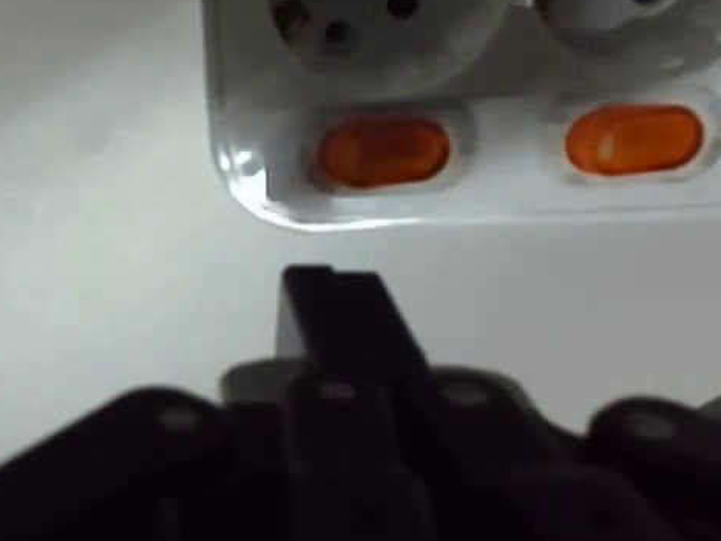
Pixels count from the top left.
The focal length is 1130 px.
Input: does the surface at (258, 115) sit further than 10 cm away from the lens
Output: Yes
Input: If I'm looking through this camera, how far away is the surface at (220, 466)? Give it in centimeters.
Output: Approx. 12.0 cm
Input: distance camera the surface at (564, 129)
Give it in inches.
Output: Approx. 8.0 in
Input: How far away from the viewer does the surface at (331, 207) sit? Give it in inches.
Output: Approx. 8.1 in
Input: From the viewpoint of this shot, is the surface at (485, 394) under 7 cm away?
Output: No
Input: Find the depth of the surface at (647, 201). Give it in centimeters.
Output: Approx. 21.1 cm
